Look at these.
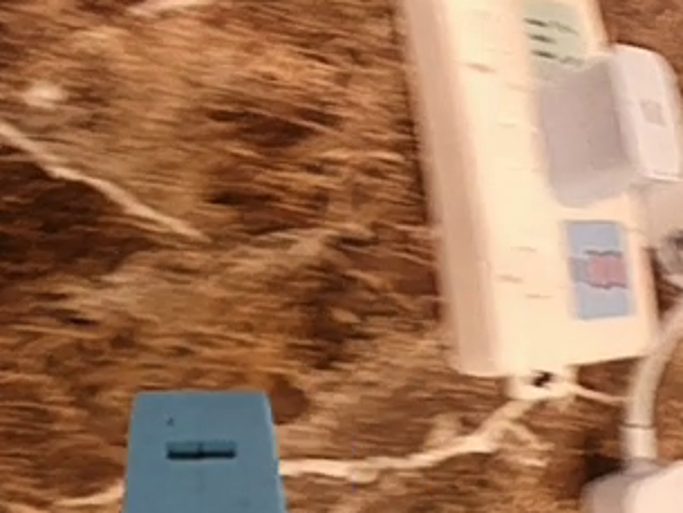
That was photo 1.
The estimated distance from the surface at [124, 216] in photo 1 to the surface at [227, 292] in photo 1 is 38 millimeters.
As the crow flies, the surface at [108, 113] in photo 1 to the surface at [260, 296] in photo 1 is 72 millimeters.
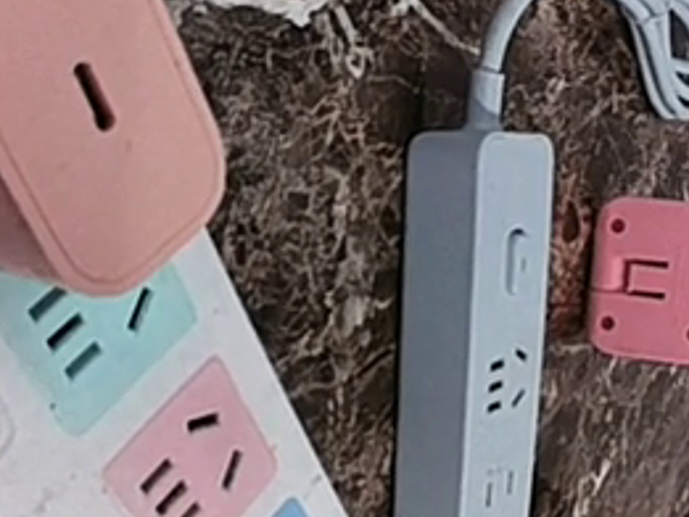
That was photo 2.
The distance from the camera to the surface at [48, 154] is 91 millimeters.
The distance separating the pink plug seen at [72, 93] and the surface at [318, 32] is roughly 140 millimeters.
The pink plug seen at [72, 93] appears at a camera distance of 92 millimeters.
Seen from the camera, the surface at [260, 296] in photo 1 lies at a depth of 232 millimeters.
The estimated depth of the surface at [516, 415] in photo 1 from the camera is 272 millimeters.
